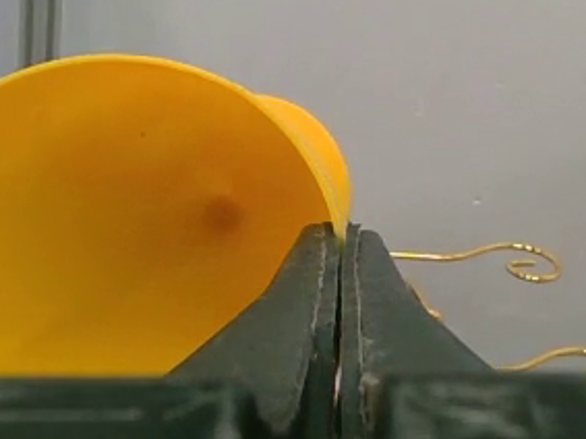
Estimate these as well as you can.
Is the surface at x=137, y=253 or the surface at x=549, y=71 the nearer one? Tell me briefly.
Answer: Going with the surface at x=137, y=253.
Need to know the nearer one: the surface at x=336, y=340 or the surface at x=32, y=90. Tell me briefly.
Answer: It looks like the surface at x=336, y=340 is nearer.
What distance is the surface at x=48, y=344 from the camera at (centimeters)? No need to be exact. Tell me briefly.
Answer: Roughly 17 cm.
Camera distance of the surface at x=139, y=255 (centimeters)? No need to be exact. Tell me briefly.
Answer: Maybe 19 cm.
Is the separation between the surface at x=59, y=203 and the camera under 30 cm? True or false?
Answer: true
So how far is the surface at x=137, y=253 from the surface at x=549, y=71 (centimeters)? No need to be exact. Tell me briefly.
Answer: approx 49 cm
